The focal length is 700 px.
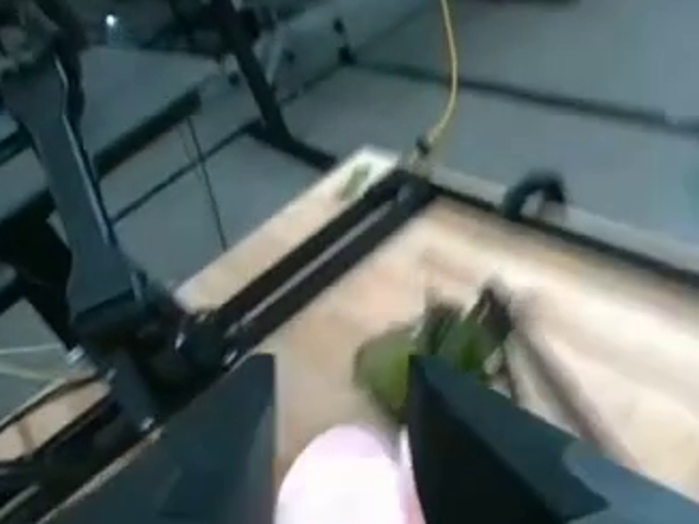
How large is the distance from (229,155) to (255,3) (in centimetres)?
76.6

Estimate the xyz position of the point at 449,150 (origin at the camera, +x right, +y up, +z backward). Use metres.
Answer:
(0.366, 0.416, -2.624)

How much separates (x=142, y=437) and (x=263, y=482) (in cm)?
64.5

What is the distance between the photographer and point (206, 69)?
1.068 metres

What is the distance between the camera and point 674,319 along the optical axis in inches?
23.68

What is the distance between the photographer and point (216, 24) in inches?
113.63

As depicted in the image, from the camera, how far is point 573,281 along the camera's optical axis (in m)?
0.671

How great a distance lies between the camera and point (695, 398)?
541 millimetres

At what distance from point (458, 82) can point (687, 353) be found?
258.2cm

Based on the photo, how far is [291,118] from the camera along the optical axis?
3263 mm

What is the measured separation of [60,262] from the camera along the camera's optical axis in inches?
38.06

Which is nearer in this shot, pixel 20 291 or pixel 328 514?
pixel 328 514

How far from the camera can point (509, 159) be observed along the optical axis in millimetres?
2464

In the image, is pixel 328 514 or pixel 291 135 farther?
pixel 291 135

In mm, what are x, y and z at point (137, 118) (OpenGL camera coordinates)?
(-318, 215, -1007)

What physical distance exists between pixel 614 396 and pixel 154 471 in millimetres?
554

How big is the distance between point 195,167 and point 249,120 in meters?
0.384

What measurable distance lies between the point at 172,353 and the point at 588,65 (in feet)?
8.243

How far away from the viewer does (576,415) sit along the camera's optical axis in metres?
0.559

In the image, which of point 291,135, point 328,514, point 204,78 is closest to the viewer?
point 328,514

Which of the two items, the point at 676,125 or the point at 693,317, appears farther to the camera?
the point at 676,125

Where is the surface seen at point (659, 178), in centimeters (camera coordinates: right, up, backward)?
(91.9, 25.0, -215.5)

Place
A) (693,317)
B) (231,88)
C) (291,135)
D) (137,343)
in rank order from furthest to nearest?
(231,88)
(291,135)
(137,343)
(693,317)
